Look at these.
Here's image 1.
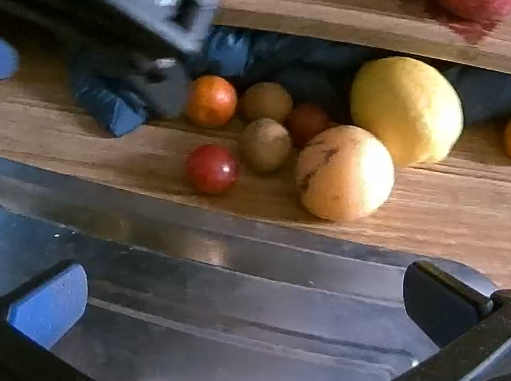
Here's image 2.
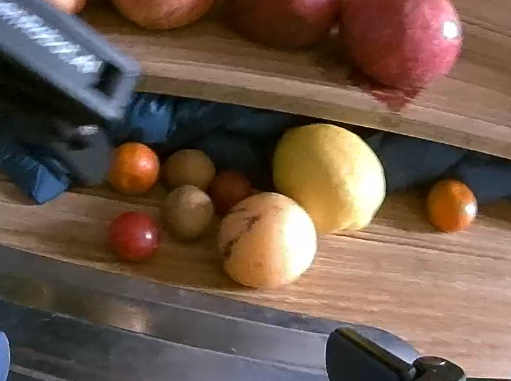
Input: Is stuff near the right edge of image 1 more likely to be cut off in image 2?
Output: no
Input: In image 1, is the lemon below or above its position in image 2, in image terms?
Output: above
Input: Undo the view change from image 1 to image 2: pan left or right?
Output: left
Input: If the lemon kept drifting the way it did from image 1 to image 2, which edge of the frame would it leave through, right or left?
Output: left
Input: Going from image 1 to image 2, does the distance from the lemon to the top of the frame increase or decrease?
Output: increase
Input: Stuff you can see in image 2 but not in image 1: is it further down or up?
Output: up
